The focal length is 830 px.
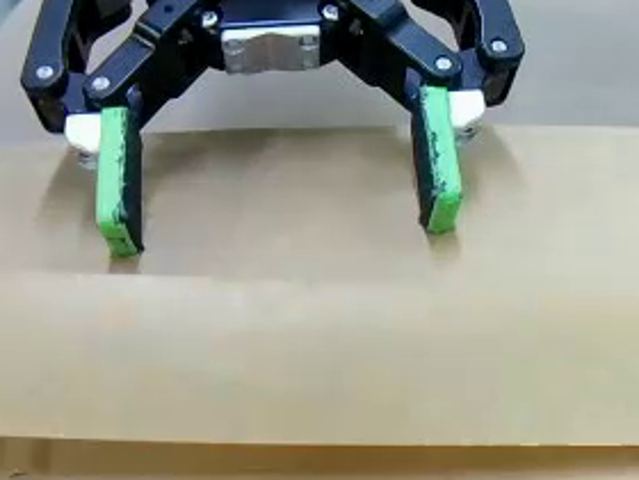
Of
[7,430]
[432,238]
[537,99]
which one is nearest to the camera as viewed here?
[7,430]

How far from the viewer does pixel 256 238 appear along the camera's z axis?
0.786 ft

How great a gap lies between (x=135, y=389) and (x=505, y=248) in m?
0.111

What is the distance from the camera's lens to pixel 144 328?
19.4cm

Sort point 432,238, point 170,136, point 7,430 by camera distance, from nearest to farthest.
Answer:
1. point 7,430
2. point 432,238
3. point 170,136

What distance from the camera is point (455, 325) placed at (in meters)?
0.195

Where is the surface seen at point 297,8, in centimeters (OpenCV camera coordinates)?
(-0.8, -7.3, 25.5)

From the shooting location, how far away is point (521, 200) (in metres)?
0.249

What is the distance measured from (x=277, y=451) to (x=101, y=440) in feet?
0.136

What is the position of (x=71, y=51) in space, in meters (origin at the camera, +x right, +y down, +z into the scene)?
(-0.076, -0.059, 0.245)

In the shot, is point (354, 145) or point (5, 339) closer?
point (5, 339)

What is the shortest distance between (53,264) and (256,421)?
0.310ft

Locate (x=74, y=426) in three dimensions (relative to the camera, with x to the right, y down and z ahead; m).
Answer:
(-0.055, 0.040, 0.176)

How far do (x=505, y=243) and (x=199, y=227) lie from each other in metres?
0.090

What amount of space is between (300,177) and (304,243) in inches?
1.39

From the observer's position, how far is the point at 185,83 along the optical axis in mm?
270

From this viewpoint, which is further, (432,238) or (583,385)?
(432,238)

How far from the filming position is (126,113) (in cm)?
22.9

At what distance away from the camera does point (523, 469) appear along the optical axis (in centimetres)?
16.8

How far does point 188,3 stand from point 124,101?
0.123ft

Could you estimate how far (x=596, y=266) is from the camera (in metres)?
0.223

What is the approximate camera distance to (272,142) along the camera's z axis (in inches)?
11.10
